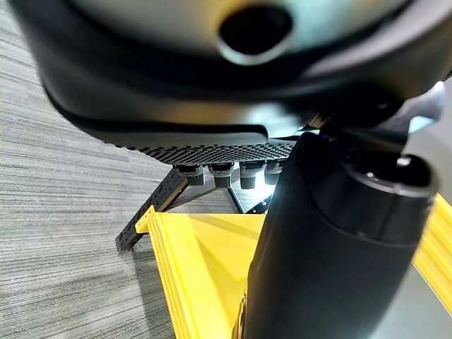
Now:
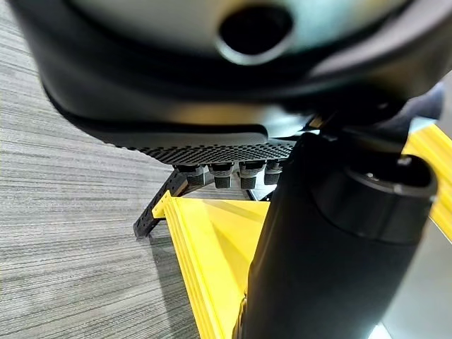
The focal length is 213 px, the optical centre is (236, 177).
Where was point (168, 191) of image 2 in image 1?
[152, 206]
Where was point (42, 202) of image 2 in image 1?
[19, 216]
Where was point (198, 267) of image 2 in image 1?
[181, 285]
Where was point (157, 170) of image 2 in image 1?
[142, 181]
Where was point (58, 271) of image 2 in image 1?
[34, 290]
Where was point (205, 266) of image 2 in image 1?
[188, 284]
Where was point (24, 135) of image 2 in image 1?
[1, 145]
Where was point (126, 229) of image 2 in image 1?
[107, 243]
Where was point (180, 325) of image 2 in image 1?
out of view
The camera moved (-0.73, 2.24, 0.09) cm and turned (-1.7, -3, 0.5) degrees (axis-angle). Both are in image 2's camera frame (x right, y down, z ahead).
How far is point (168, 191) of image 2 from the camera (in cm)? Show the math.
Match in image 1: (152, 206)
Lens distortion: small
Without the rotation = (152, 206) rotated by (1.7, 3, -0.5) degrees = (165, 200)
Shift in y = 200 − 191 = 9 px, too small to triangulate
Depth ≈ 55.7 cm
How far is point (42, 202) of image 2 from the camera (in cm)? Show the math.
Match in image 1: (19, 216)
Lens distortion: small
Without the rotation = (19, 216) rotated by (1.7, 3, -0.5) degrees = (42, 209)
Shift in y = 209 − 202 = 7 px, too small to triangulate
Depth ≈ 63.4 cm
